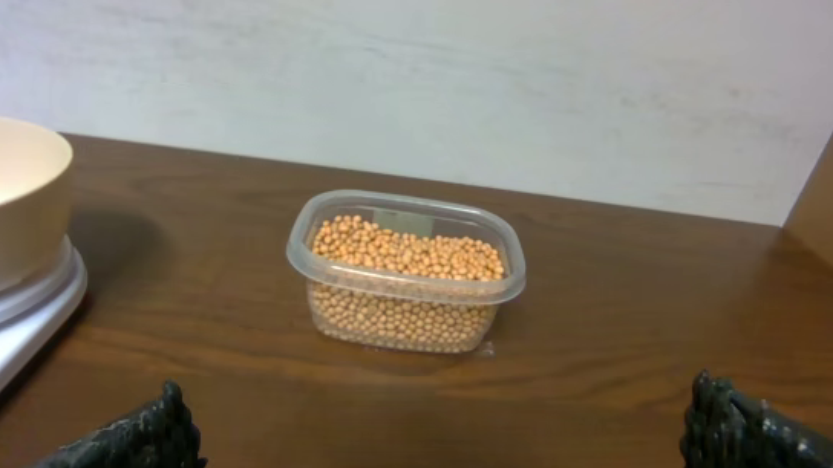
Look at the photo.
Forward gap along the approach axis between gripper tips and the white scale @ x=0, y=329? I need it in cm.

That'd be 16.3 centimeters.

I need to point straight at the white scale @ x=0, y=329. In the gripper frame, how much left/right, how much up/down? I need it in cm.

Shift 24.4 centimeters left and 8.2 centimeters down.

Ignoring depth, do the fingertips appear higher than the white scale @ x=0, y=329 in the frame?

No.

